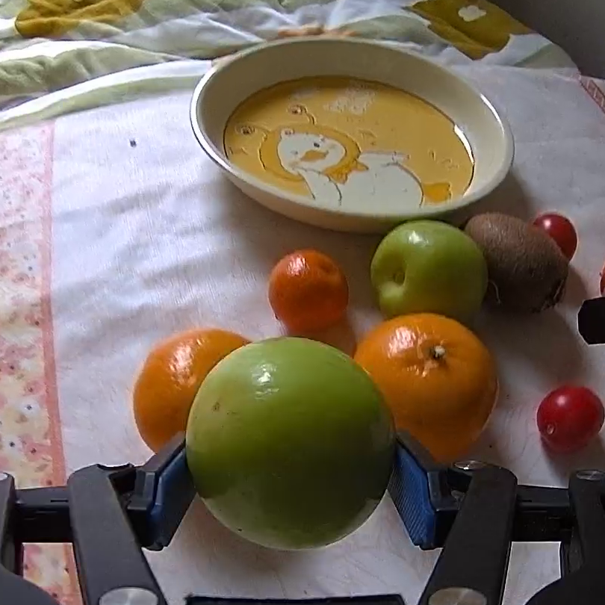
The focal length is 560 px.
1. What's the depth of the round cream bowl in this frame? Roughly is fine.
372 mm.
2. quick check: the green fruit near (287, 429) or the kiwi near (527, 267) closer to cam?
The green fruit.
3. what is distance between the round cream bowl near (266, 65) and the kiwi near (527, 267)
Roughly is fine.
239 mm.
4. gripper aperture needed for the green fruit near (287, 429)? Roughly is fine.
47 mm.
